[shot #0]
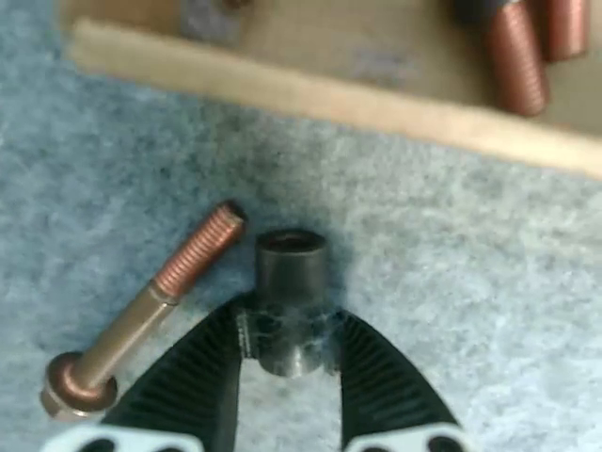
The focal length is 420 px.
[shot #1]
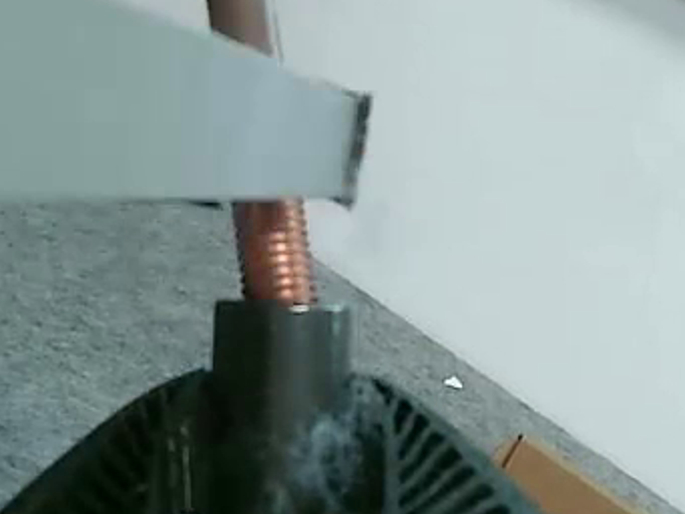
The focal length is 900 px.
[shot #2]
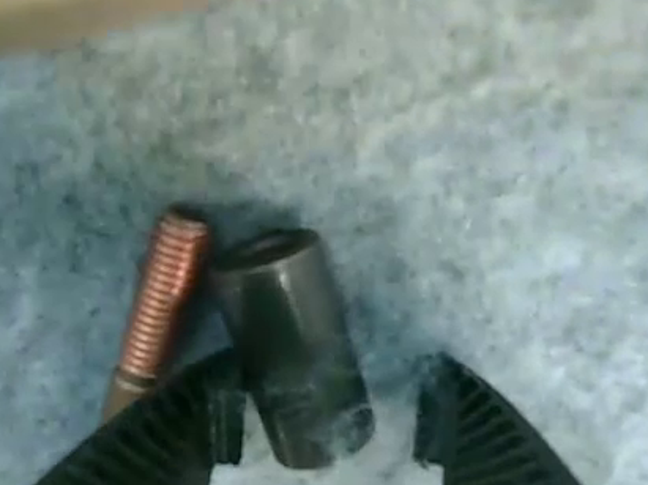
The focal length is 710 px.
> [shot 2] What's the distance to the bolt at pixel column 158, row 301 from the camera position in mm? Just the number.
115
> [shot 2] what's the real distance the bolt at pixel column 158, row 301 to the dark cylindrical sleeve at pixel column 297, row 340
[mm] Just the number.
24
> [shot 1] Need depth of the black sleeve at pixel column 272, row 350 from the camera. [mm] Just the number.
116
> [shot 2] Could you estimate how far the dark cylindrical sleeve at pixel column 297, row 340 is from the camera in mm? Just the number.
110
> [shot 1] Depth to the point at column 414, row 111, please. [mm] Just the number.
517
